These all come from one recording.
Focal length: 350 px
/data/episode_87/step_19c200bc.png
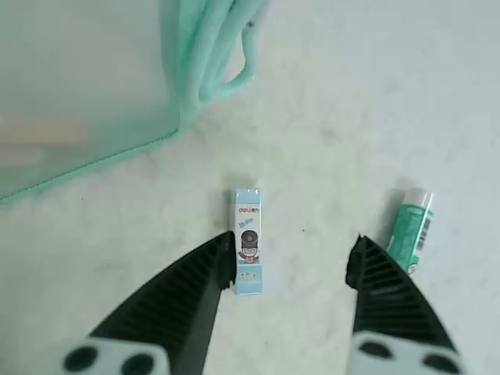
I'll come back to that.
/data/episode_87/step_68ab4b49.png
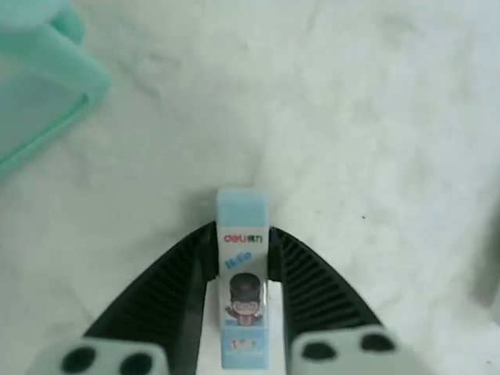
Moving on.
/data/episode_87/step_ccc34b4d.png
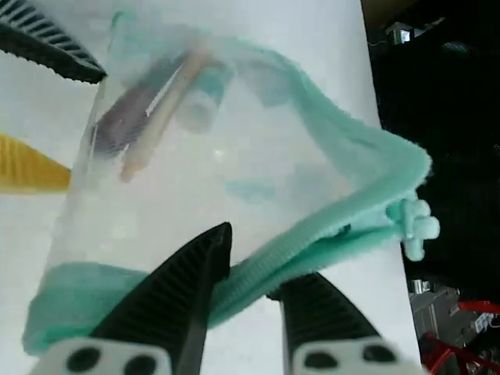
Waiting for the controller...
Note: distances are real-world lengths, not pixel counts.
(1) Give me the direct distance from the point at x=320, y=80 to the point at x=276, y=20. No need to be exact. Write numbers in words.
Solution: Seventy-nine millimetres
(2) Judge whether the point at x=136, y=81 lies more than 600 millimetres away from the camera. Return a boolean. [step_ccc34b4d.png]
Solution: False
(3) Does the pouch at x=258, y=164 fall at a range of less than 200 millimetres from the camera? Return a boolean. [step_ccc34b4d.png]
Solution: False
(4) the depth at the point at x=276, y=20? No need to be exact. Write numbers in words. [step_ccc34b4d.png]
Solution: Three hundred seventy millimetres
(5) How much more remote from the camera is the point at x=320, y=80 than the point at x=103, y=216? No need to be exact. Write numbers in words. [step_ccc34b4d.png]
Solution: One hundred seventeen millimetres
